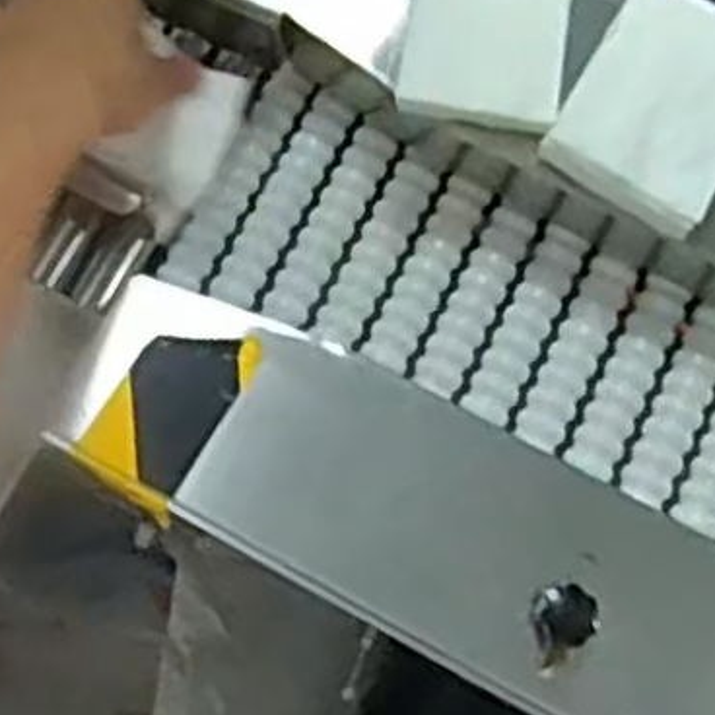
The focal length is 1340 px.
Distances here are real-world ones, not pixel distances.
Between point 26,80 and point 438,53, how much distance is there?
0.212 metres

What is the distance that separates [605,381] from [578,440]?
31 mm

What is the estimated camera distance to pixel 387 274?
0.673m

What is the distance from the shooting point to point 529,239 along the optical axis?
2.231 ft

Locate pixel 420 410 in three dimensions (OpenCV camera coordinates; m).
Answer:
(0.026, 0.022, 0.594)

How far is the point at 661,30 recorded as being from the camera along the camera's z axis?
2.017 feet

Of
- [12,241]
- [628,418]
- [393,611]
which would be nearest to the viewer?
[12,241]

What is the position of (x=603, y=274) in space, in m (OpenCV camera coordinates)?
(0.120, -0.042, 0.679)

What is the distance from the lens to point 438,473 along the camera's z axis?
0.590m

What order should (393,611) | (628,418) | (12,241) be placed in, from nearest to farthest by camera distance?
(12,241)
(393,611)
(628,418)

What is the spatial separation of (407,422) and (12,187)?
0.210 m

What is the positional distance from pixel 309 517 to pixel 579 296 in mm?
189

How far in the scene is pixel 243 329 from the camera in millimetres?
593

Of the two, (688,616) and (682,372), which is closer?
(688,616)

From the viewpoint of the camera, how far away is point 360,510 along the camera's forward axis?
58.3cm

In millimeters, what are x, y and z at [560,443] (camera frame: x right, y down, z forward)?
(95, 39, 662)

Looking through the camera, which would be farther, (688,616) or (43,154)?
(688,616)

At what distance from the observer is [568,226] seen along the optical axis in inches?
26.87

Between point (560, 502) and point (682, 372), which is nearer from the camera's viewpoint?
point (560, 502)

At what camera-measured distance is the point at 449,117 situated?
621mm

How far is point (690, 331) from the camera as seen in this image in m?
0.676

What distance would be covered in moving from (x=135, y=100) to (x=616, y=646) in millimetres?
295

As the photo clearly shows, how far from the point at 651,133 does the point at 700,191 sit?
33 mm
